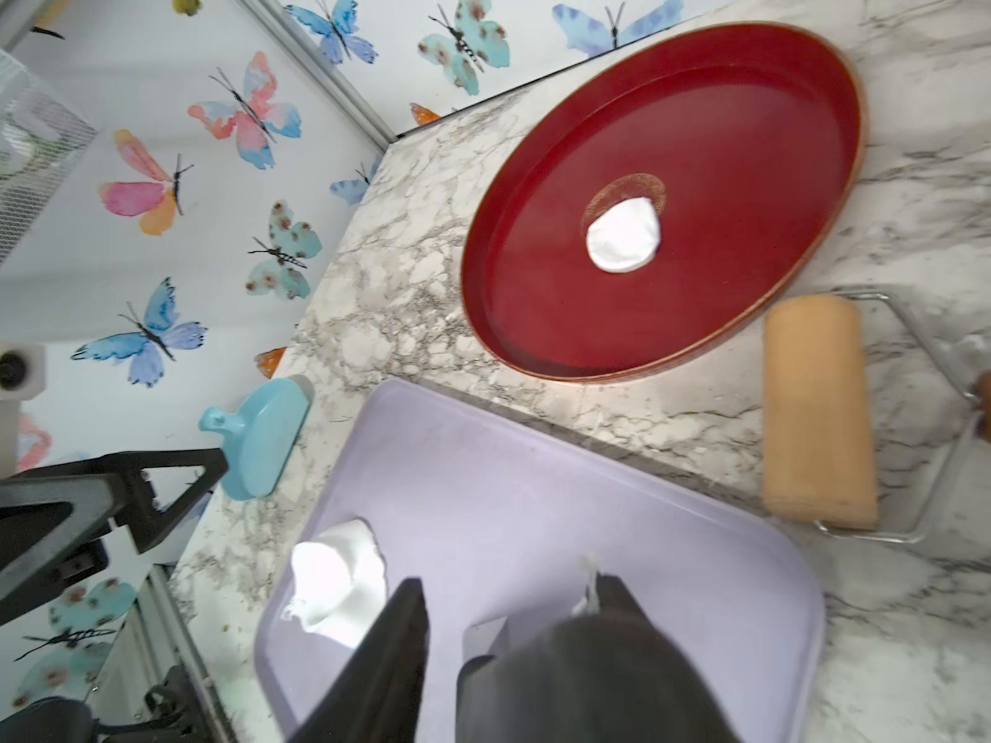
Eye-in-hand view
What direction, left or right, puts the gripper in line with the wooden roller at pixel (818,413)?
In this image, the wooden roller at pixel (818,413) sits on the gripper's right.

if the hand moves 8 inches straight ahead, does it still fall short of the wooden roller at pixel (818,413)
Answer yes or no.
No

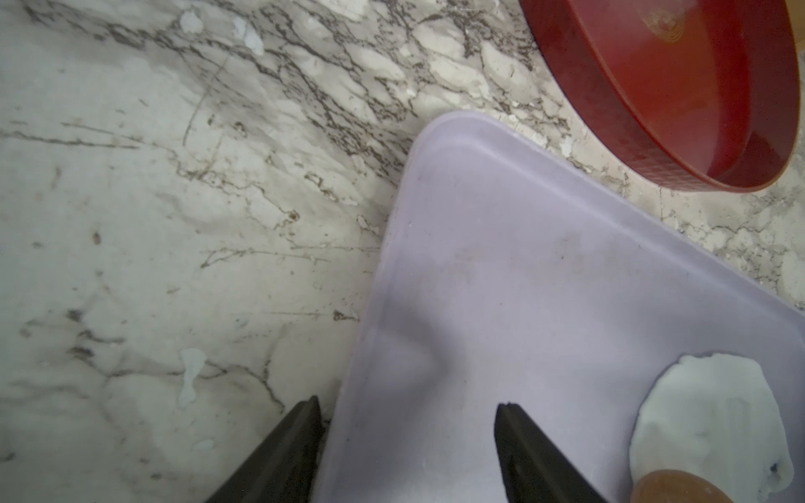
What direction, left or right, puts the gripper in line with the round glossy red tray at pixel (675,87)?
In this image, the round glossy red tray at pixel (675,87) sits on the gripper's right.

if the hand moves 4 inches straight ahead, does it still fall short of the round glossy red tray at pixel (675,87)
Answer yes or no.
Yes

